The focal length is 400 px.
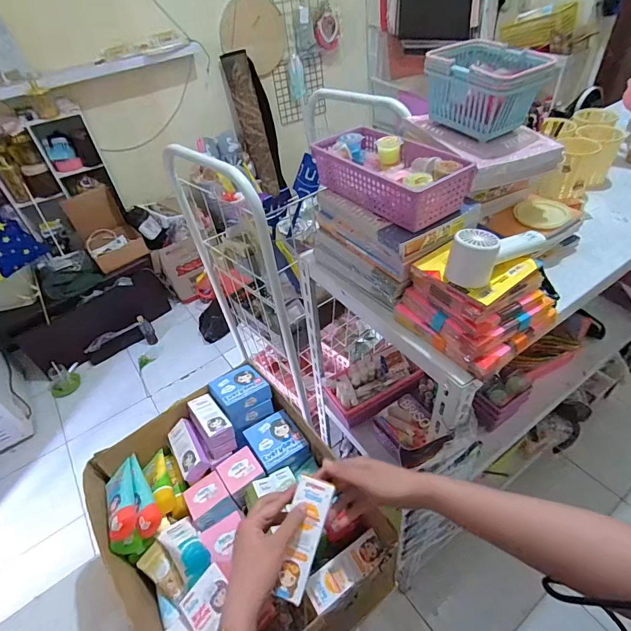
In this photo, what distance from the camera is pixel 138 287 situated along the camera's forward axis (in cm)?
212.1

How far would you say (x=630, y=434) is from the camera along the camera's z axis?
63.36 inches

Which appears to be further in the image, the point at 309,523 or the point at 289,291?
the point at 289,291

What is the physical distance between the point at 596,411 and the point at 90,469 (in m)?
1.868

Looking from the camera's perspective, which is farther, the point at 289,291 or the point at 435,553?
the point at 435,553

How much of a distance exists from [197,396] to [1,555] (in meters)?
1.336

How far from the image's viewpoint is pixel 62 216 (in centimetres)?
211.4

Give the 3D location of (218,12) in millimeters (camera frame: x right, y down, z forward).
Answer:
(-499, -1569, 2053)

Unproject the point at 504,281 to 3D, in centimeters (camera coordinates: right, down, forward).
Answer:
(24.3, -4.4, 51.1)

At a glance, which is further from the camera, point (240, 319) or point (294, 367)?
point (240, 319)

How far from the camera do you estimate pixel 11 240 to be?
1.747 metres

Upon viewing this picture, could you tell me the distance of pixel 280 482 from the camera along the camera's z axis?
0.628 metres

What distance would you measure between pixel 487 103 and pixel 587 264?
325 millimetres

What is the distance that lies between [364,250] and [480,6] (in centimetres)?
172.2

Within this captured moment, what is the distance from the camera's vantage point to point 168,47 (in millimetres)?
2030

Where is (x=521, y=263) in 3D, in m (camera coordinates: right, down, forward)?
(0.273, -0.069, 0.526)

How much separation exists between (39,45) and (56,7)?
0.187 meters

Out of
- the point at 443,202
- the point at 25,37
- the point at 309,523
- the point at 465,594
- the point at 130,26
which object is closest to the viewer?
the point at 309,523

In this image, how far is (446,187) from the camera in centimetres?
53.5

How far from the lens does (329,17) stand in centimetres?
222.6

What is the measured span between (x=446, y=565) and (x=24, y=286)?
207.6cm

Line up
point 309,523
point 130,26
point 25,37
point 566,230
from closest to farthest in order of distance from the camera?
point 309,523 → point 566,230 → point 25,37 → point 130,26

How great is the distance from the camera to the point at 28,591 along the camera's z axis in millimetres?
1355
